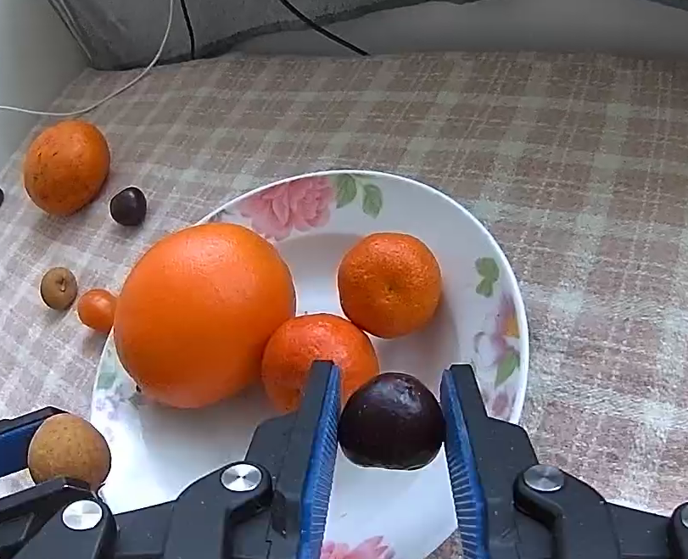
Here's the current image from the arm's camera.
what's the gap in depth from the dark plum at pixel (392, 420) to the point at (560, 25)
Around 15.3 centimetres
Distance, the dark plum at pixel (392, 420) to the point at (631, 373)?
Around 11.0 centimetres
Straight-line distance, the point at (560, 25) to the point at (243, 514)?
Around 29.9 centimetres
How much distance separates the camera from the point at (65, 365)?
Around 27.2 centimetres
